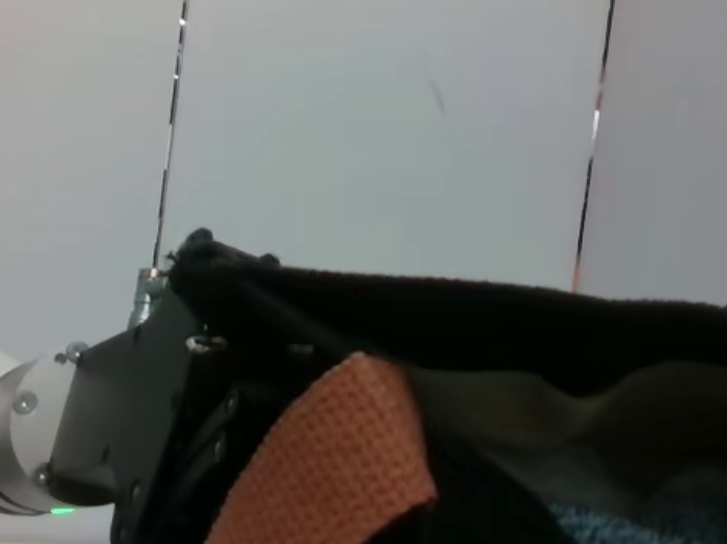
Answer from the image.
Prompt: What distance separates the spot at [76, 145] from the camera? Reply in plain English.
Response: The spot at [76, 145] sits 76.3cm from the camera.

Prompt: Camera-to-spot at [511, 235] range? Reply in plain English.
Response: From the viewpoint of this photo, the spot at [511, 235] is 87.4cm away.

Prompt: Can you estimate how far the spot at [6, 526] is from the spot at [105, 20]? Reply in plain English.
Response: A straight line from the spot at [105, 20] to the spot at [6, 526] would be 41.9cm long.

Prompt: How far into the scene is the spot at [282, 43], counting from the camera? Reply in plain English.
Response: From where the picture was taken, the spot at [282, 43] is about 80.1cm away.

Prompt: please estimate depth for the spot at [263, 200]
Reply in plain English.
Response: The camera is separated from the spot at [263, 200] by 80.8cm.

